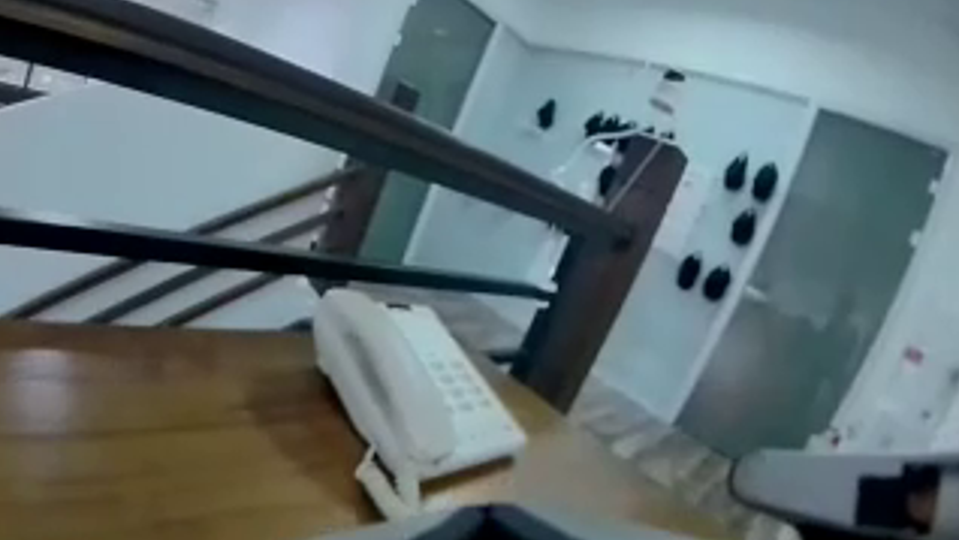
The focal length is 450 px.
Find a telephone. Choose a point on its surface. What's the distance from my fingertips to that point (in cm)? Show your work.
Where the fingertips would meet: at (502, 494), depth ≈ 11.0 cm
Telephone: at (417, 387), depth ≈ 49.9 cm
Ahead = object depth - fingertip depth = 49.9 - 11.0 = 38.9 cm
Right of the fingertips ≈ -6.8 cm
Down from the fingertips ≈ 6.1 cm
Total distance = √(ahead² + right² + down²) = √(38.9² + (-6.8)² + 6.1²) = 40.0 cm
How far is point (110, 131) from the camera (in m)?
1.520
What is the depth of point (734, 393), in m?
3.354
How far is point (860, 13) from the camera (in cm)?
254.9
